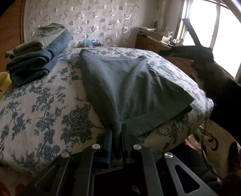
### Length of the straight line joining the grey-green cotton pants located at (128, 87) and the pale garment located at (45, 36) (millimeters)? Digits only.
275

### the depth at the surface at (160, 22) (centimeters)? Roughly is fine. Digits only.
156

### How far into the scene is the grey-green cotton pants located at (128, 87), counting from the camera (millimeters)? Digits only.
197

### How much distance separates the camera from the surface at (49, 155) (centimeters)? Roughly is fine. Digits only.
8

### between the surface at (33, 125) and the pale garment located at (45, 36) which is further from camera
pale garment located at (45, 36)

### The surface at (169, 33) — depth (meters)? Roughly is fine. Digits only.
1.51

